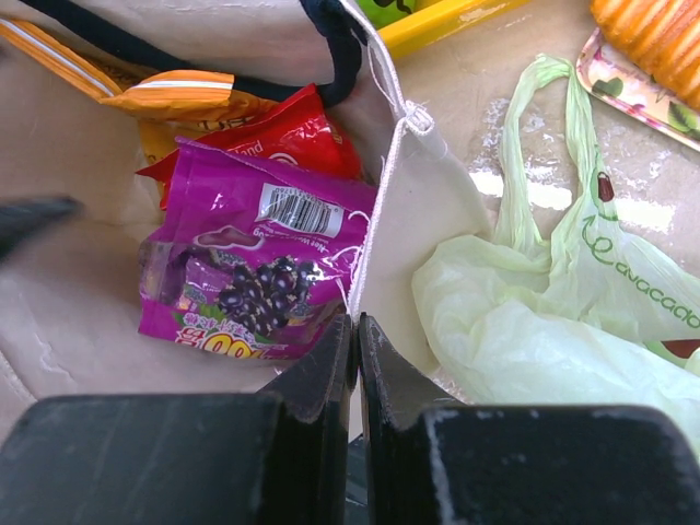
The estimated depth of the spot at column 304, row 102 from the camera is 25.4 cm.
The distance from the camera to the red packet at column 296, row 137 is 26.1 cm.
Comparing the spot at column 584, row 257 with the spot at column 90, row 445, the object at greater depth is the spot at column 584, row 257.
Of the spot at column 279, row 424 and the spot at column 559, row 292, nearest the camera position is the spot at column 279, row 424.
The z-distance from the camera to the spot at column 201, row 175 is 22.5 cm.
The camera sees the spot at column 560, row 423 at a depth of 3.2 cm.
